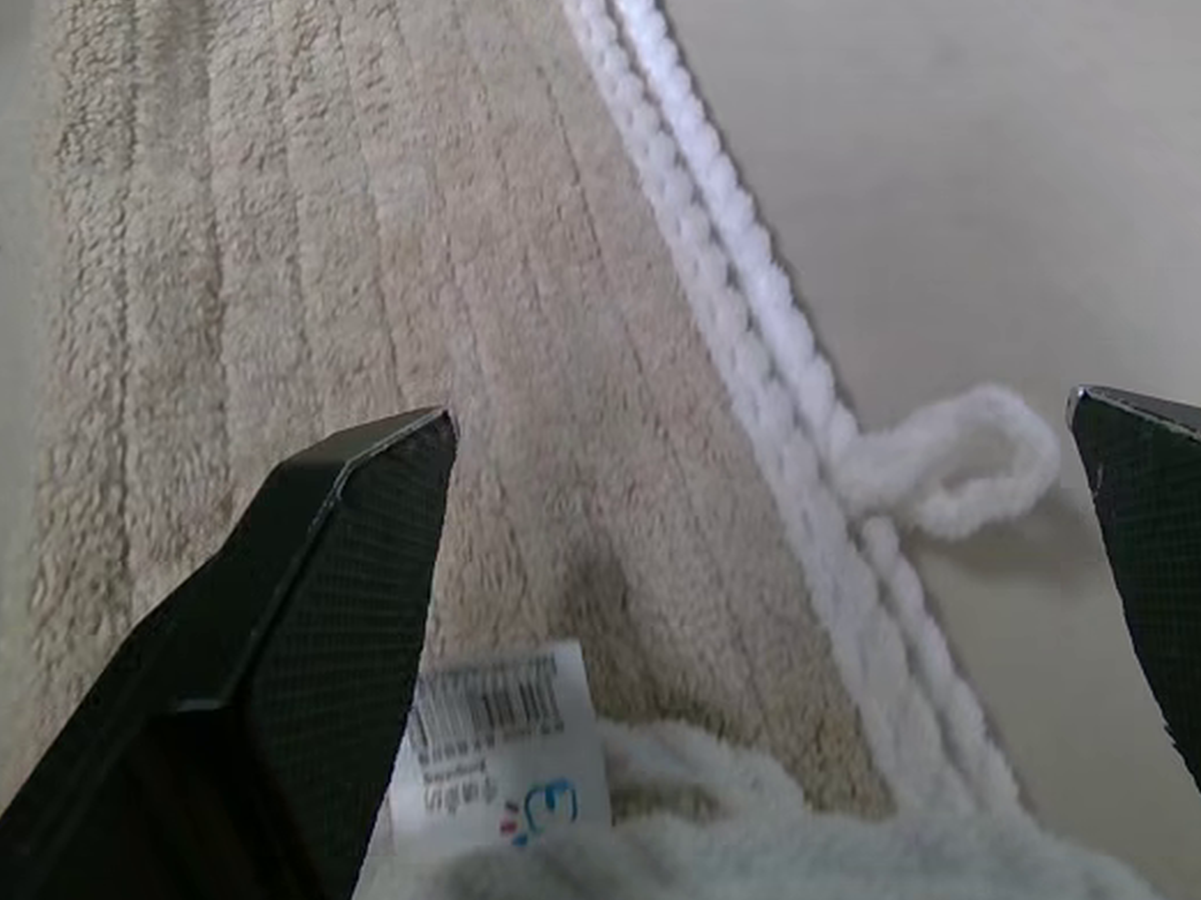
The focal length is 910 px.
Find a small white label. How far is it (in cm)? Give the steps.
Pixel: (500, 742)
Edges: (458, 666), (498, 846)
Size in the image = √((498 - 458)² + (846 - 666)²) = 184 px
Physical size ≈ 2.0 cm
Depth = focal length × physical size / size in the image = 910 × 2.0 / 184 = 9.9 cm
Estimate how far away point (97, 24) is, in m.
0.170
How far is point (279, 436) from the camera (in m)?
0.131
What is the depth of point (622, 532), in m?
0.128
